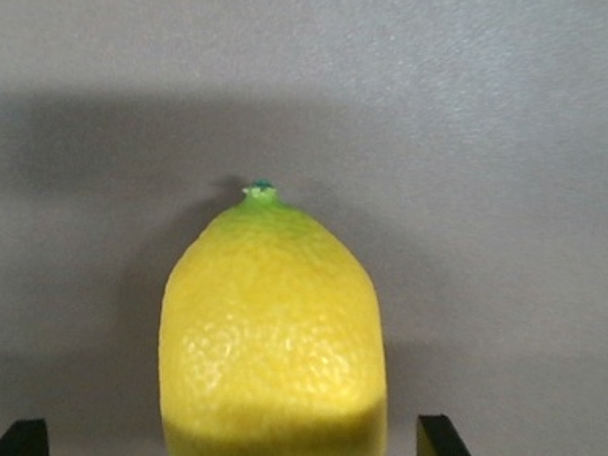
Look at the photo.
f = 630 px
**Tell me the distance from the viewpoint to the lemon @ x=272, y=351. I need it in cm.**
13.7 cm.

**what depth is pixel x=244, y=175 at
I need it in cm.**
18.2 cm.

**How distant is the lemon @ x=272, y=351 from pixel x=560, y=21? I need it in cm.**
12.2 cm.

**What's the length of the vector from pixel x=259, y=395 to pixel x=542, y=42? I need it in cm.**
12.4 cm.

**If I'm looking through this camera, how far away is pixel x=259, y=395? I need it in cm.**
13.7 cm.

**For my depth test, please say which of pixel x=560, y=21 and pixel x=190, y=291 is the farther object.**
Pixel x=560, y=21.

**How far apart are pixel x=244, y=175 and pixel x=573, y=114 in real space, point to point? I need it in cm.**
9.6 cm.

